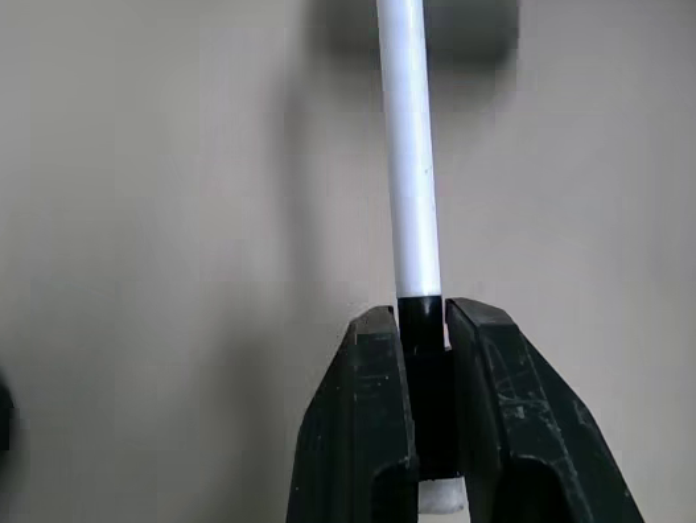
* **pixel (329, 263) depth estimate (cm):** 14.5
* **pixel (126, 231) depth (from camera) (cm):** 14.6
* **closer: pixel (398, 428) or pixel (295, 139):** pixel (398, 428)
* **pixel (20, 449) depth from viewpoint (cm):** 13.1
